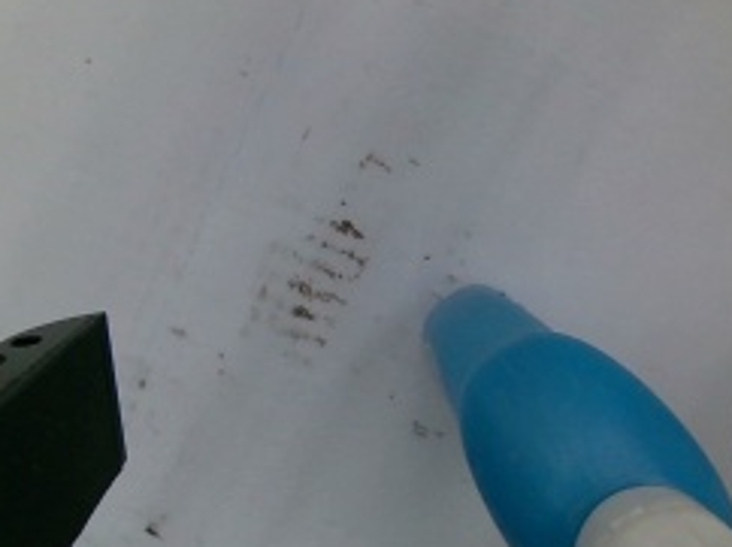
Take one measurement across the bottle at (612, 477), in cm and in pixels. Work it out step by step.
Real size: about 5.0 cm
Opposite edges: (510, 546), (683, 430)
Size in the image = sqrt((683 - 510)^2 + (546 - 430)^2) = 208 px
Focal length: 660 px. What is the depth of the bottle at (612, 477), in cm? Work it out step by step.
Depth = focal length * real size / size in the image = 660 * 5.0 / 208 = 15.9 cm
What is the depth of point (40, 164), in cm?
30.6
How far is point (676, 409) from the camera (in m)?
0.32
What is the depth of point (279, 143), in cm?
30.4
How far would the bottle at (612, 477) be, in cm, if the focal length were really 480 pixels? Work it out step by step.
Depth = focal length * real size / size in the image = 480 * 5.0 / 208 = 11.5 cm
